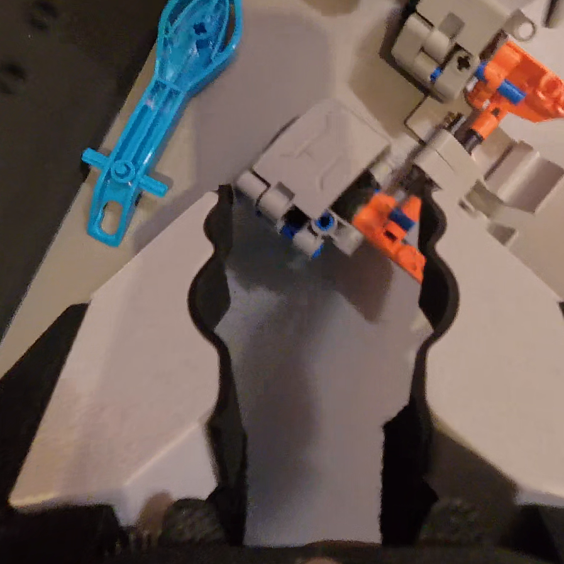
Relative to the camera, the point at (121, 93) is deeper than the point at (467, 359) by 9.3 cm.
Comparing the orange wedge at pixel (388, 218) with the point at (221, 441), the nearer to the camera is the point at (221, 441).
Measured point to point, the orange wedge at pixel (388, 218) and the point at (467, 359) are 8.3 cm apart.
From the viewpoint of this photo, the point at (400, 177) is 17.5 cm away.
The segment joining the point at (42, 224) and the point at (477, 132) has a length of 14.8 cm.
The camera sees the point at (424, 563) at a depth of 5.3 cm.
